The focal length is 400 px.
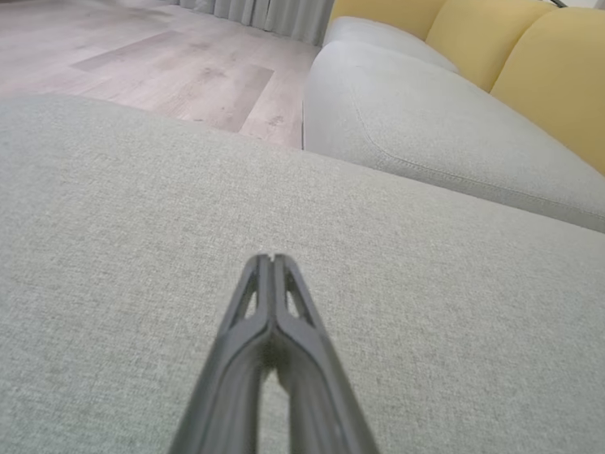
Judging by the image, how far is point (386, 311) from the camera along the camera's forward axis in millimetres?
229

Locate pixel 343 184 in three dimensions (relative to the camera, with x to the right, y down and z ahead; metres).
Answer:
(0.036, -0.038, 0.362)

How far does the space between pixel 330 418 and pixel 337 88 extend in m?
0.985

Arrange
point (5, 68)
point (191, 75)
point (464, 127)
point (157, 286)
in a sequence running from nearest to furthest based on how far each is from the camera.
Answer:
point (157, 286), point (464, 127), point (5, 68), point (191, 75)

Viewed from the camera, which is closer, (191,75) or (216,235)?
(216,235)

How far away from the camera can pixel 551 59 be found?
48.99 inches

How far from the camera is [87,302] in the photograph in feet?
0.585

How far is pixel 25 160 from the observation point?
0.865 ft

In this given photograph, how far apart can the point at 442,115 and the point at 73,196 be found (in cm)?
68.6

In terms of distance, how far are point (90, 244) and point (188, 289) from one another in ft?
0.203

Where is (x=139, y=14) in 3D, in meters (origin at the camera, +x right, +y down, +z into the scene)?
(-1.089, -1.425, 2.566)

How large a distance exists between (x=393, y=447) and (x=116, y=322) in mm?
133

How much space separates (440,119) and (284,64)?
6.339 feet

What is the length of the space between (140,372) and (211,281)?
6.3cm

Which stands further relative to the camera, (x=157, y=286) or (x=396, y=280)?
(x=396, y=280)

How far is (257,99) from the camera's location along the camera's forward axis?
5.697ft

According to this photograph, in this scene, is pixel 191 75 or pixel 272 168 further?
pixel 191 75

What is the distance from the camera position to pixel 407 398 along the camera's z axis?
0.186 meters

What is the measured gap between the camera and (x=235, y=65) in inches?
83.96

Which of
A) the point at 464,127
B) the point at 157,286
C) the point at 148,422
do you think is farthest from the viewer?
the point at 464,127

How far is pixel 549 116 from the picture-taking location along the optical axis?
117.4 cm

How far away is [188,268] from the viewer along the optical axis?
0.213 meters

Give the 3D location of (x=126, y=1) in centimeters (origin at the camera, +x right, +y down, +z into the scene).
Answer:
(-130.0, -167.3, 282.7)
